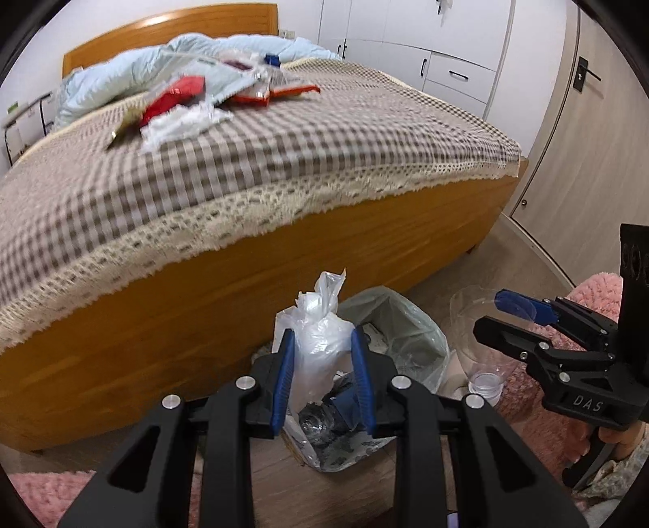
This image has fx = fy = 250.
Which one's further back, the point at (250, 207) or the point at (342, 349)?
The point at (250, 207)
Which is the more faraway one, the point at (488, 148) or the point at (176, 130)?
The point at (488, 148)
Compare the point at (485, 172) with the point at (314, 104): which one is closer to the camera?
The point at (314, 104)
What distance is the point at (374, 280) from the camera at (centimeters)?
40.8 cm
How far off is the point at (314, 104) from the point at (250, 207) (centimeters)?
19.7 cm
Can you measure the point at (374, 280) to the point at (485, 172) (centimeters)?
28.9 cm
